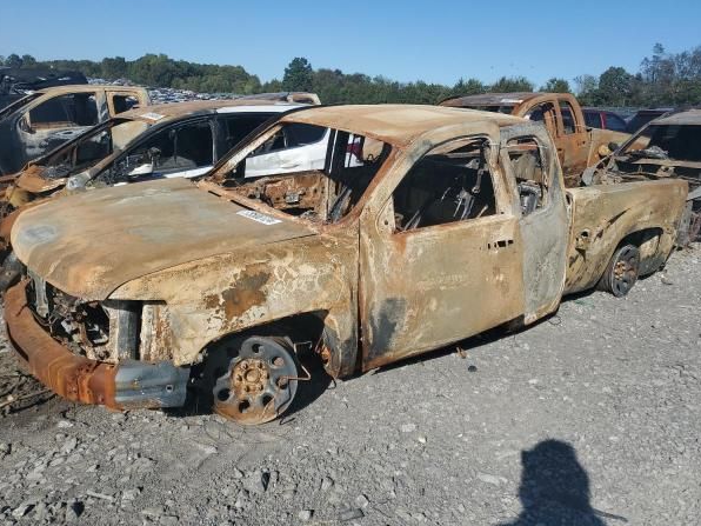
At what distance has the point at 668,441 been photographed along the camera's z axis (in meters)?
3.55

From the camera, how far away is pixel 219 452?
3279 millimetres

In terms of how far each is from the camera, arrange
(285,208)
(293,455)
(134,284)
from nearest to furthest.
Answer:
(134,284) → (293,455) → (285,208)

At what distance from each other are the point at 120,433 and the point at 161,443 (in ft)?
0.87

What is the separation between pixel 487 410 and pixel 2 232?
4.00 m

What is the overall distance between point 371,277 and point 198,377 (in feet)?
3.60

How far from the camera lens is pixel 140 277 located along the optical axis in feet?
9.19

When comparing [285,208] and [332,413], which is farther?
[285,208]

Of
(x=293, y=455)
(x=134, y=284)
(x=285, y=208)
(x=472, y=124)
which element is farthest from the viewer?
(x=285, y=208)

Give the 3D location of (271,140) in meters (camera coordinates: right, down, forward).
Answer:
(-0.65, -1.00, 4.95)

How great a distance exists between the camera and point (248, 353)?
10.8 feet

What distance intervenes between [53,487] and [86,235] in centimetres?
130

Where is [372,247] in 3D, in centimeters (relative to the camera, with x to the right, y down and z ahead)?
(12, -9, 341)

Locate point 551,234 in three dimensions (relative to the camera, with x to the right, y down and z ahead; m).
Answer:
(1.45, -0.20, 4.37)

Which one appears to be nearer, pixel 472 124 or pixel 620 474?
pixel 620 474

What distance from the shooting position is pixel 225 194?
422cm

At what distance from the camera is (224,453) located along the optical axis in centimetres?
327

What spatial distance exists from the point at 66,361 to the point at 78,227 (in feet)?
2.78

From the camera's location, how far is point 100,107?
32.1ft

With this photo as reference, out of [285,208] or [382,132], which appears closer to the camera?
[382,132]

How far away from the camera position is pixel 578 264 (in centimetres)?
489

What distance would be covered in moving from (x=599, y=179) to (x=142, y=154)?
200 inches

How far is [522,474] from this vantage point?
10.6 feet
